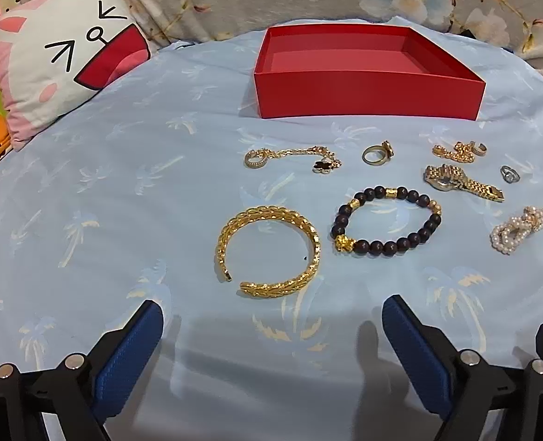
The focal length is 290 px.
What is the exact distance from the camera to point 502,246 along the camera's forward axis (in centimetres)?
13.8

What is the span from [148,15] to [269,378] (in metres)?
0.748

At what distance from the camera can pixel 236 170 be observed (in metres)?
0.216

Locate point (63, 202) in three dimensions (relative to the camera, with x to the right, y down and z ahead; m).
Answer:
(-0.199, -0.017, 0.221)

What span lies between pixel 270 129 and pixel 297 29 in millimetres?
266

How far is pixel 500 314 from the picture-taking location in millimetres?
111

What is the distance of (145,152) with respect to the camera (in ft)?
0.839

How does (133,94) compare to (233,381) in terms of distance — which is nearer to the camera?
(233,381)

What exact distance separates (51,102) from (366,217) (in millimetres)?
547

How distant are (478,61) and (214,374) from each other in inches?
22.84

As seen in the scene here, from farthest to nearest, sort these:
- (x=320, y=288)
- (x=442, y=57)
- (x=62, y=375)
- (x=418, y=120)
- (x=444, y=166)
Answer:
(x=442, y=57), (x=418, y=120), (x=444, y=166), (x=320, y=288), (x=62, y=375)

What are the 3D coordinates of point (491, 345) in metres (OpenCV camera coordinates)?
(0.110, 0.063, 0.102)

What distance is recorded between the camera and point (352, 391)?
0.104 m

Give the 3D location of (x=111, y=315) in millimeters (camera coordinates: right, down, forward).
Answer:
(-92, 55, 140)

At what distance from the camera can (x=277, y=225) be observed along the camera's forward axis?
0.175m

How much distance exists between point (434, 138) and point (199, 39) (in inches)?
22.98

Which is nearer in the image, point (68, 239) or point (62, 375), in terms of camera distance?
point (62, 375)

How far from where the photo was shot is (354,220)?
0.557 feet

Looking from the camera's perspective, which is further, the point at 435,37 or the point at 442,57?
the point at 435,37

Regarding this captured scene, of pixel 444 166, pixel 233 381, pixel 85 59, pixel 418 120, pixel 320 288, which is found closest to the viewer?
pixel 233 381

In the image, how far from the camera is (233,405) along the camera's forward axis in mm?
105

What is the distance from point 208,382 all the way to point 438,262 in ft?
0.446

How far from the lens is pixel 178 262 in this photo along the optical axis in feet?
0.534
